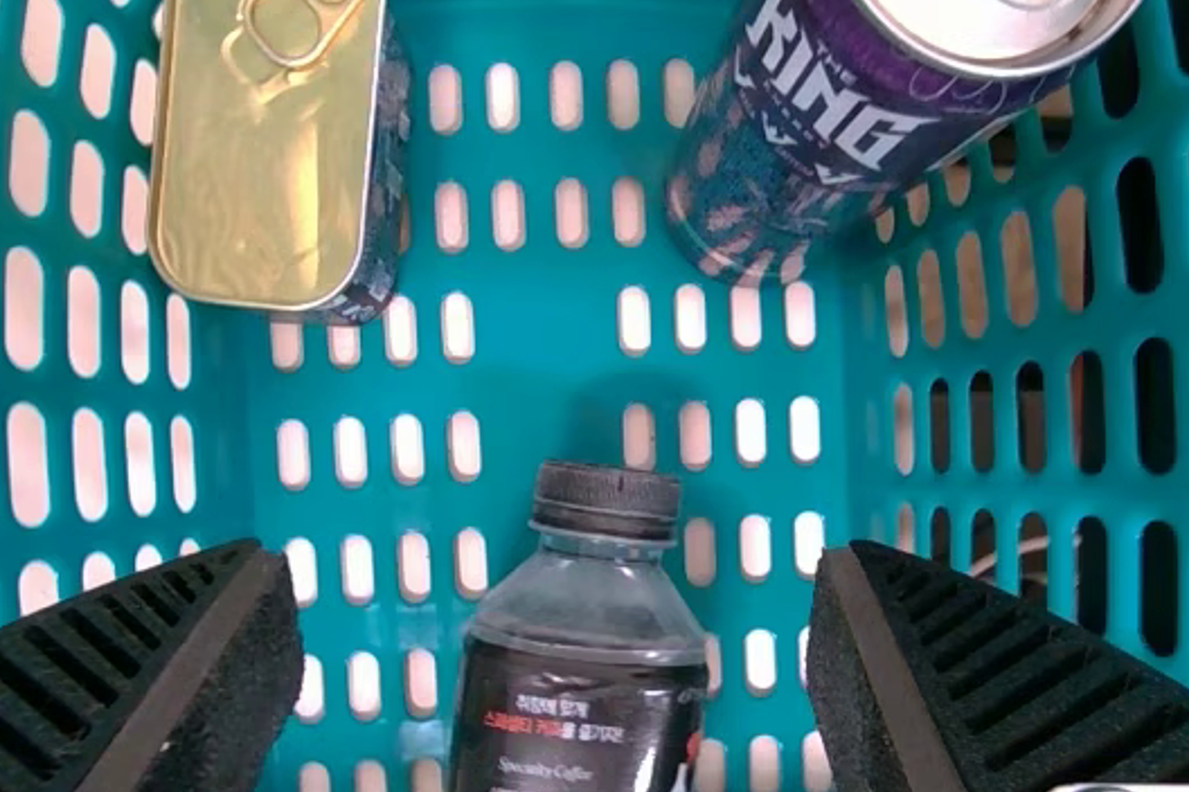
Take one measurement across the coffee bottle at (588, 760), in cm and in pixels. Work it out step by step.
Physical size ≈ 6.2 cm
Edge pixels: (451, 743), (692, 773)
Size in pixels = √((692 − 451)² + (773 − 743)²) = 243 px
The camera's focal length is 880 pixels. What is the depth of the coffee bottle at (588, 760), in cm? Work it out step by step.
Distance from the camera = focal length × physical size / size in pixels = 880 × 6.2 / 243 = 22.5 cm
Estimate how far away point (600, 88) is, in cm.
27.5
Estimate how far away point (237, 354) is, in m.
0.266
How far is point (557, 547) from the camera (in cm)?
23.3
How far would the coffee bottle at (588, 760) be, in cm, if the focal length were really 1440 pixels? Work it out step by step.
Distance from the camera = focal length × physical size / size in pixels = 1440 × 6.2 / 243 = 36.7 cm
